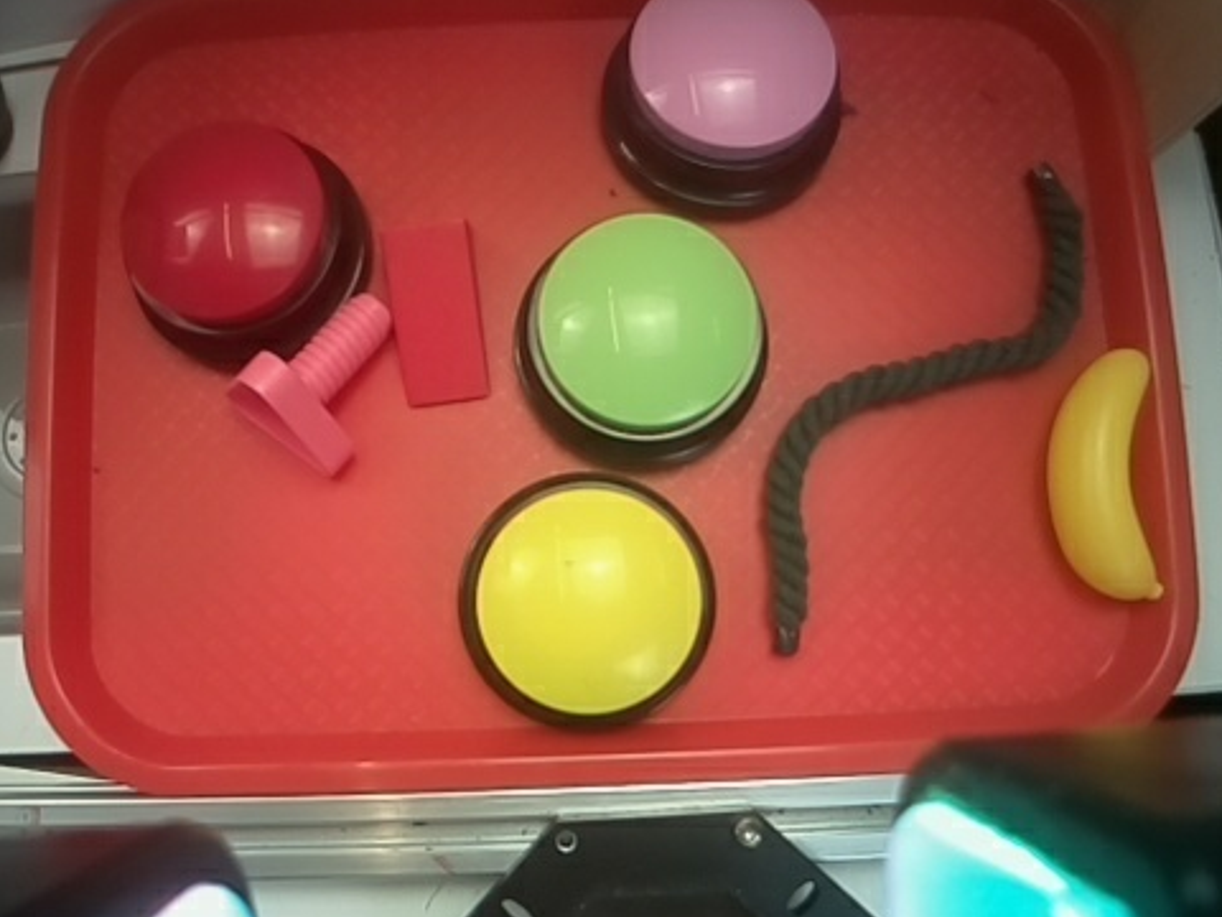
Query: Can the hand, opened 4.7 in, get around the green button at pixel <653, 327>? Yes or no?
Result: Yes
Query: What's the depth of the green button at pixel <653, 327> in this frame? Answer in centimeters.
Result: Depth: 27.2 cm.
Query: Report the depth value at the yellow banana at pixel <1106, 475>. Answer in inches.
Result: Around 10.9 in.
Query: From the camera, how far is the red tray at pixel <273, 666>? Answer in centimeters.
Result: Roughly 29.5 cm.
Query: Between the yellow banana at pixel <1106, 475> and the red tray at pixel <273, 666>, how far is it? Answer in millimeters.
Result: roughly 295 mm
